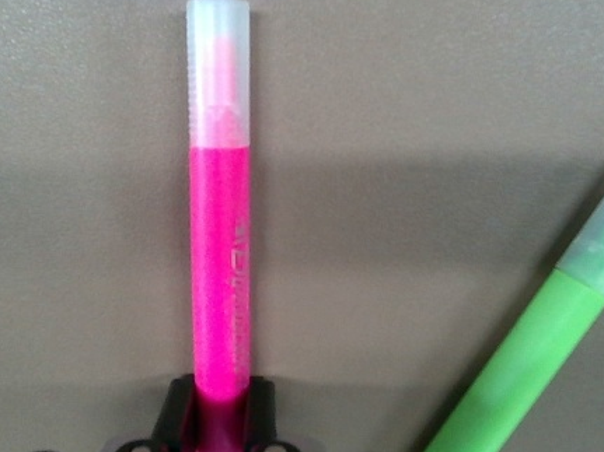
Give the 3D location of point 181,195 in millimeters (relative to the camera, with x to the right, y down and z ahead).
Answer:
(-33, -8, 145)

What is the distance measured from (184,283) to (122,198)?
0.096ft

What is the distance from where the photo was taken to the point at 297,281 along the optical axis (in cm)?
15.2

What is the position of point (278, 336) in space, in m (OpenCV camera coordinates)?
(-0.007, 0.032, 0.155)

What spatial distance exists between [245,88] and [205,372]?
0.242 ft

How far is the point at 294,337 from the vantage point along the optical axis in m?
0.156

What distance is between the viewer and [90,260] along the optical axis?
148 mm

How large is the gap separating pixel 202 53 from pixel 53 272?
7.4 centimetres

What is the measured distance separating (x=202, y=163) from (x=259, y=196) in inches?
0.87

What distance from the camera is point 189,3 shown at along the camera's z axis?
125 millimetres

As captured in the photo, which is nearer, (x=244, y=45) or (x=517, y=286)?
(x=244, y=45)

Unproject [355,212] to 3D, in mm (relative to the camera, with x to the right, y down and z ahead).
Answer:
(14, -4, 149)

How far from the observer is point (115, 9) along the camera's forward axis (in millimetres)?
134

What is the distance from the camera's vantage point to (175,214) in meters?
0.146

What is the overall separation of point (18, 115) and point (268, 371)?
0.324 feet

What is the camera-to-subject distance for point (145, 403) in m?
0.158

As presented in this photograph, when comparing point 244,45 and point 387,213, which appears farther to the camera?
point 387,213

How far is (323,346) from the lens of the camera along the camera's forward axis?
157 mm

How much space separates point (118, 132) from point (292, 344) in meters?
0.076

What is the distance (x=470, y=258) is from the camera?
0.153m
